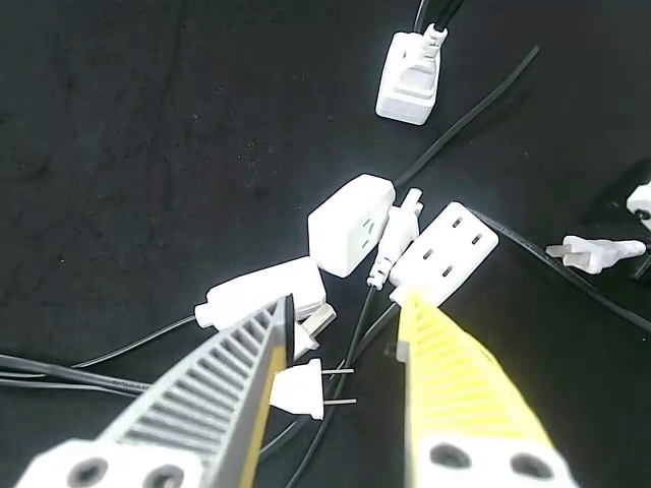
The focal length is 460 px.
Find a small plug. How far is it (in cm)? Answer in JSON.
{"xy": [588, 254], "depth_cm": 22.9}
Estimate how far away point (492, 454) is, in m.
0.077
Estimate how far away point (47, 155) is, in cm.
24.0
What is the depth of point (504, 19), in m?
0.303
